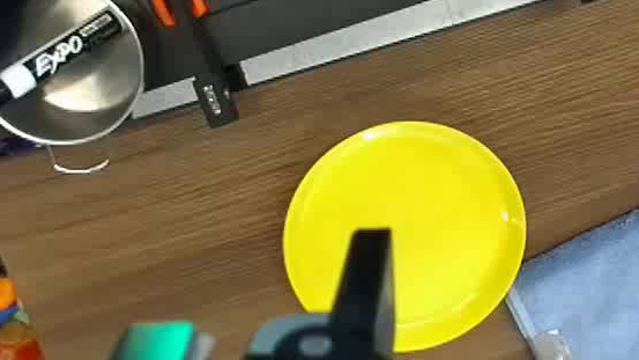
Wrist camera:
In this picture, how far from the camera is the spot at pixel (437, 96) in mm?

637 mm

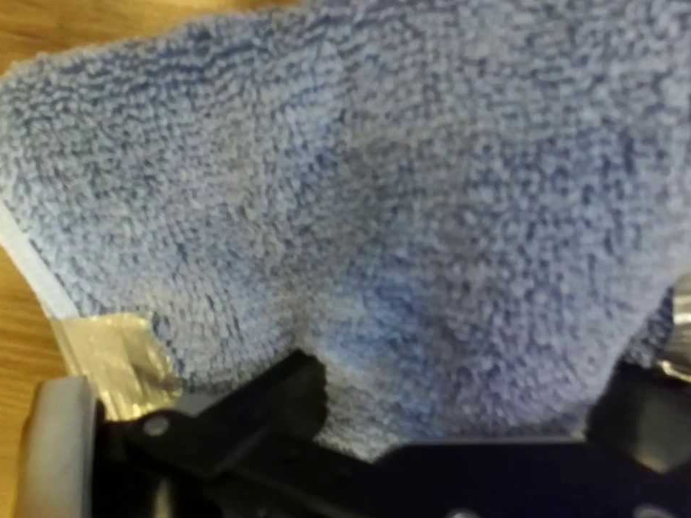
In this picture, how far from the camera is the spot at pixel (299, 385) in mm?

116 mm

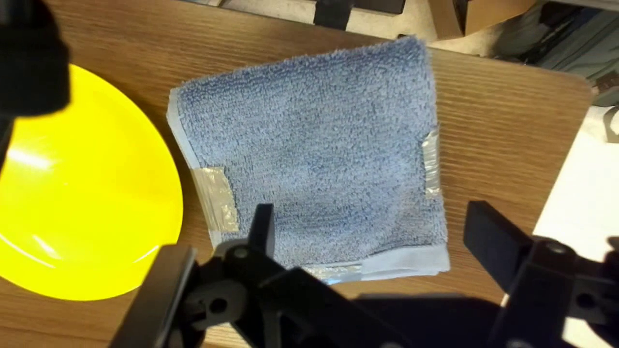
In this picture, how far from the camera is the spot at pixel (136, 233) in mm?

289 mm

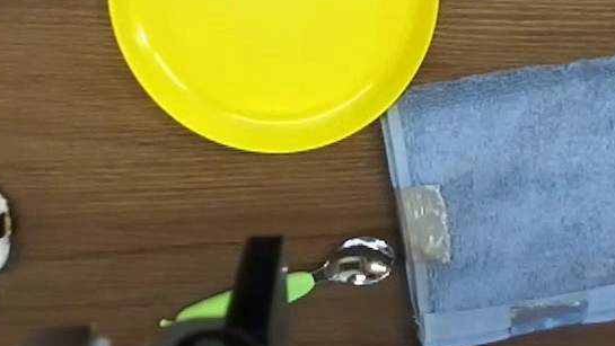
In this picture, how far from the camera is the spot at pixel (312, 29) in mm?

494 mm

